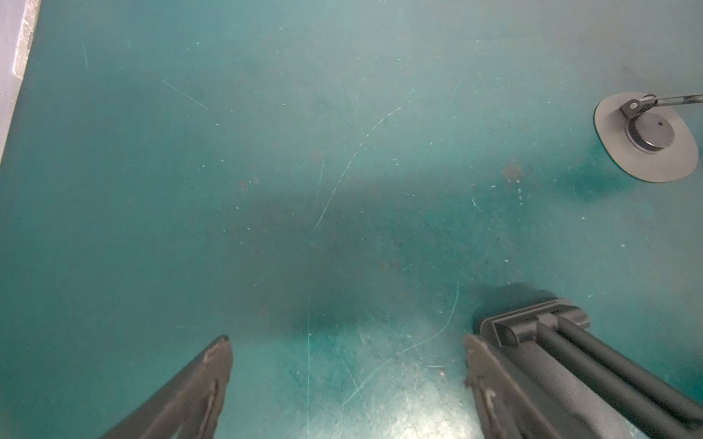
- Tell me how far into the scene the surface at (440, 216) sits, measured from the camera.
- ~19.5 cm.
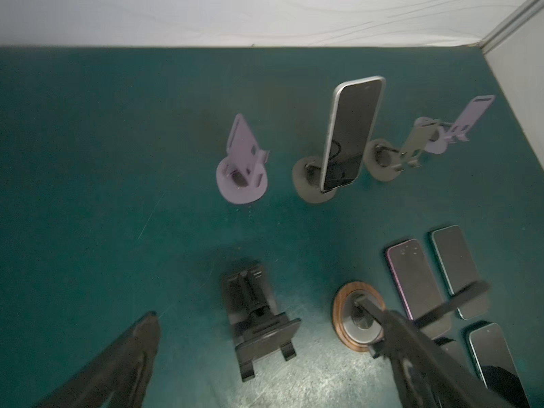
- Tell me how far into the scene the surface at (174, 88) sits, measured from the camera.
- ~39.6 cm.
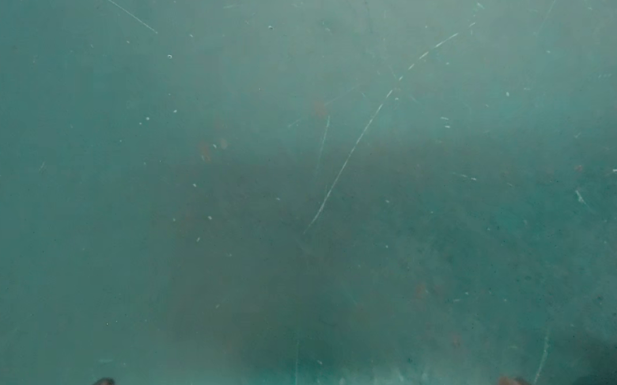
- Tell me how far into the scene the surface at (326, 184) sits, measured from the camera.
- ~19.2 cm.
